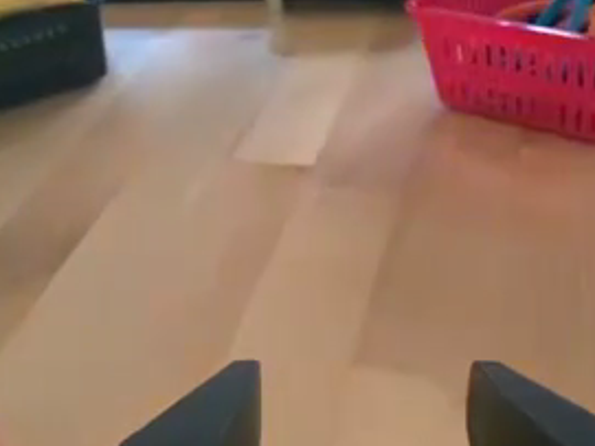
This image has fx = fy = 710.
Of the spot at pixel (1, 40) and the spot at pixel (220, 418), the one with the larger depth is the spot at pixel (1, 40).
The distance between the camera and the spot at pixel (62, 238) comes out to 331 mm.
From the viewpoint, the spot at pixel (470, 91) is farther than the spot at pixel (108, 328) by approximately 66 mm.
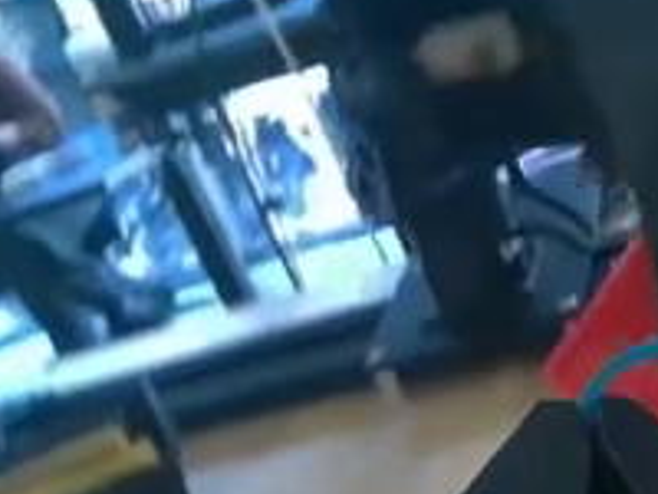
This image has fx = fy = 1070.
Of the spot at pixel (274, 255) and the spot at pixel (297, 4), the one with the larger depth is the spot at pixel (274, 255).
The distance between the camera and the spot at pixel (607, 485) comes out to 84 mm.
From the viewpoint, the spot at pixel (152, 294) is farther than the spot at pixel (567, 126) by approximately 2499 mm.
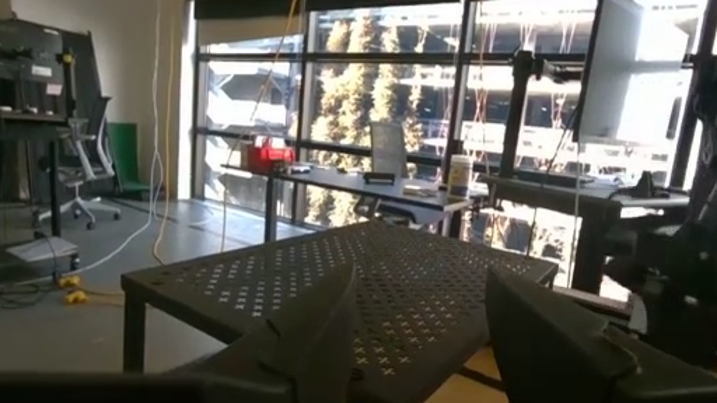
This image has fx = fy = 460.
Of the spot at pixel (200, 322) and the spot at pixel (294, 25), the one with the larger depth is the spot at pixel (294, 25).
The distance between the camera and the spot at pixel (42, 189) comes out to 3436 mm.
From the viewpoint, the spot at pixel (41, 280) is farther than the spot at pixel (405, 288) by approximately 2312 mm.
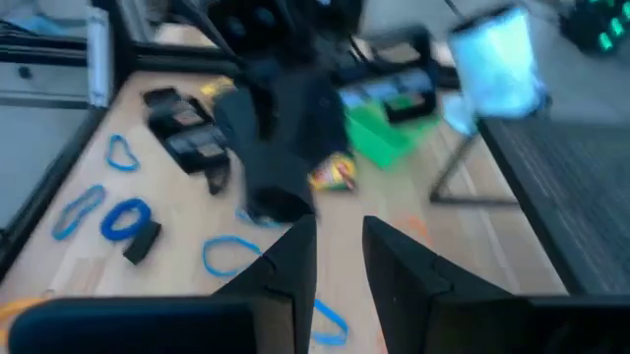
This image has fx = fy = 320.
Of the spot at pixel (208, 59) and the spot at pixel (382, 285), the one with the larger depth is the spot at pixel (208, 59).
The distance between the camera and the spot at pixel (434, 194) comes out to 434 mm.
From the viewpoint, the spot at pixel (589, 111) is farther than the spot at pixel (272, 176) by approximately 1984 mm.
